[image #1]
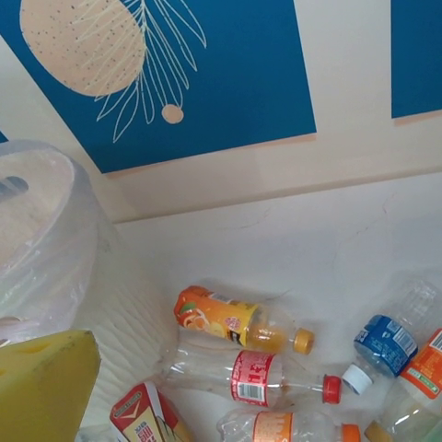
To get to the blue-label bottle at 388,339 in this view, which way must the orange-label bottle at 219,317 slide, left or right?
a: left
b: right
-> b: right
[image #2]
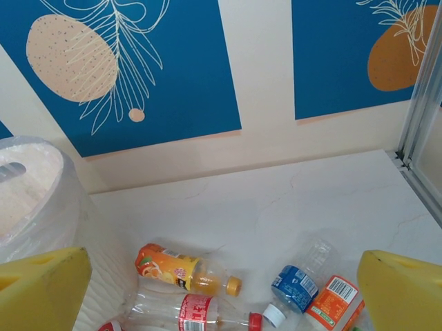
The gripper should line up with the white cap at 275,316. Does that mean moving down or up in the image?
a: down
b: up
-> a: down
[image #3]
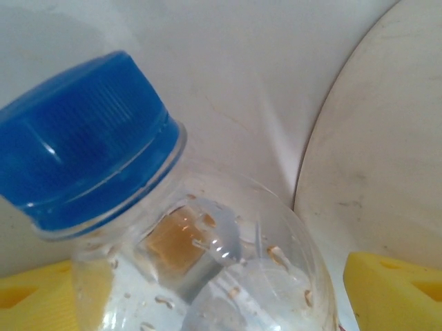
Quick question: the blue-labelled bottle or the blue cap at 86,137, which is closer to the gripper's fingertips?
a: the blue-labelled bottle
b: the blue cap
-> a: the blue-labelled bottle
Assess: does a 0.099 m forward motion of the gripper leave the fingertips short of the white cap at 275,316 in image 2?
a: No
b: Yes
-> b: Yes
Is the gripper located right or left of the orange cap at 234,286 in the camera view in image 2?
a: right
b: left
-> b: left
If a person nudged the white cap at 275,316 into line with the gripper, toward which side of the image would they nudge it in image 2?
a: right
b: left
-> b: left
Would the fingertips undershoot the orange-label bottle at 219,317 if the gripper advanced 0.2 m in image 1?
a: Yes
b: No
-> a: Yes
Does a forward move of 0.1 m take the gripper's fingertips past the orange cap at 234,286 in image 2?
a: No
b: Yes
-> a: No
